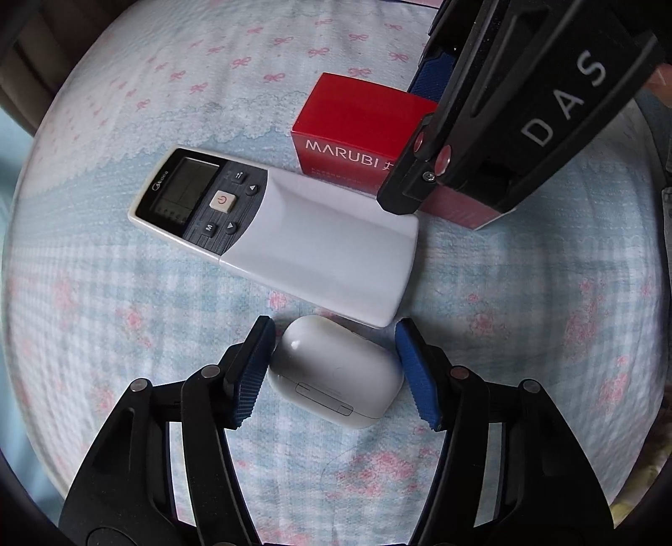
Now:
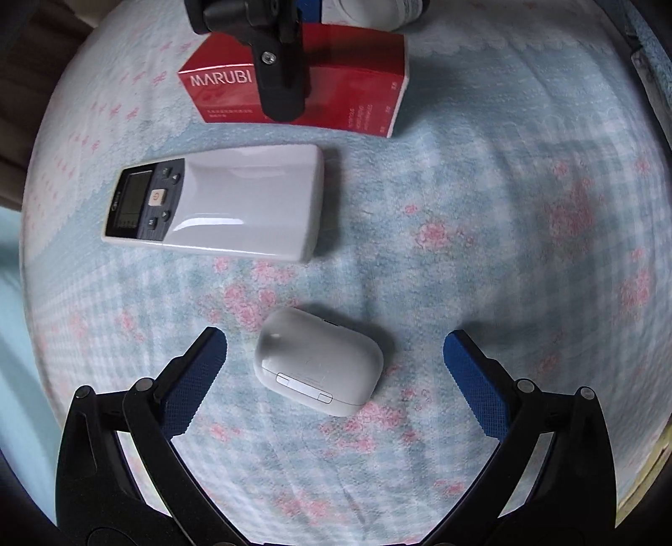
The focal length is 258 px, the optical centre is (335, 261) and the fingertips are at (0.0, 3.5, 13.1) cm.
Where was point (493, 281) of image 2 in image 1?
[516, 369]
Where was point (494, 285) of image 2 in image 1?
[516, 373]
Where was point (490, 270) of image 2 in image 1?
[516, 360]
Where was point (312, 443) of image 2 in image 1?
[321, 485]
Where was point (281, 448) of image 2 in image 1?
[287, 486]
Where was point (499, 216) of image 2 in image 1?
[534, 318]
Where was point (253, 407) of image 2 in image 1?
[270, 446]
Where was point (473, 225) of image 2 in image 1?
[514, 322]
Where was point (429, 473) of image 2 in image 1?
[413, 519]
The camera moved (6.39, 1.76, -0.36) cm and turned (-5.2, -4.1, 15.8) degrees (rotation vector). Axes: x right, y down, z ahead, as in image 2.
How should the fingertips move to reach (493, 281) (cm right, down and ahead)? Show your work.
Same point in image 1: (516, 369)
Lens distortion: too large to triangulate
Depth ≈ 15.4 cm
Right of the camera ≈ 11.0 cm
Down from the camera ≈ 1.4 cm
Offset = (right, down, depth) − fingertips = (11.0, 1.4, 15.4) − (0.0, 3.5, 13.1) = (11.0, -2.1, 2.3) cm
Between the fingers? no
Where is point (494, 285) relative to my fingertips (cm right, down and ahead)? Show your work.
Same point in image 1: (516, 373)
Lens distortion: too large to triangulate
Depth ≈ 15.4 cm
Right of the camera ≈ 11.0 cm
Down from the camera ≈ 1.7 cm
Offset = (right, down, depth) − fingertips = (11.0, 1.7, 15.4) − (0.0, 3.5, 13.1) = (11.0, -1.8, 2.3) cm
Between the fingers? no
